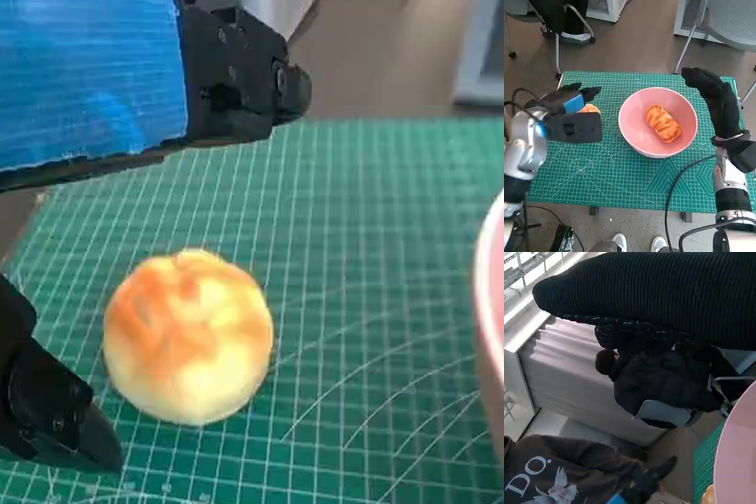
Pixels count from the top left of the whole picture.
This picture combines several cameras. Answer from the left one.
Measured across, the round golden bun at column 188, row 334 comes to three inches.
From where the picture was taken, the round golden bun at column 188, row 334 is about nine inches away.
